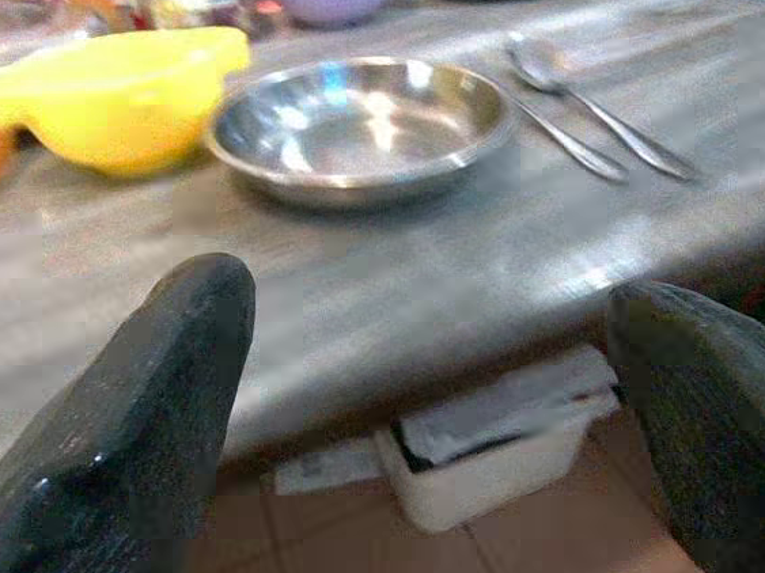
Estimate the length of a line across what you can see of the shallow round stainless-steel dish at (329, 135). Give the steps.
Actual span ≈ 15.1 cm
Opposite edges: (210, 147), (513, 118)
Span in the image = sqrt((513 - 210)^2 + (147 - 118)^2) = 304 px
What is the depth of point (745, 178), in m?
0.268
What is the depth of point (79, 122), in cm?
28.1
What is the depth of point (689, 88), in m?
0.350
